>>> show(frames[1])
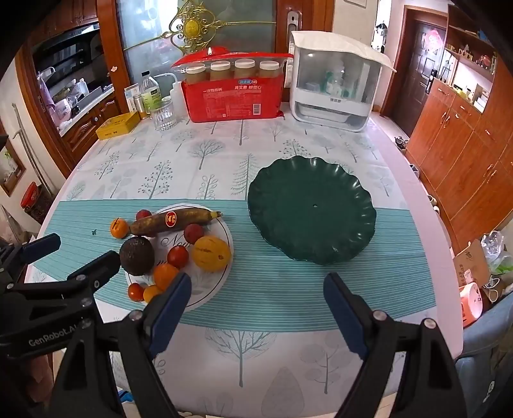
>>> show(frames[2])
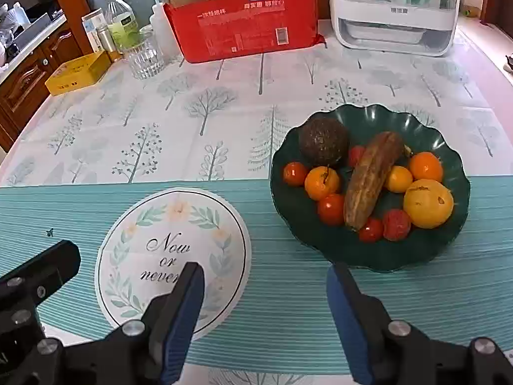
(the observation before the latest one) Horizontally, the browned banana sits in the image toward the left.
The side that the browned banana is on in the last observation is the right.
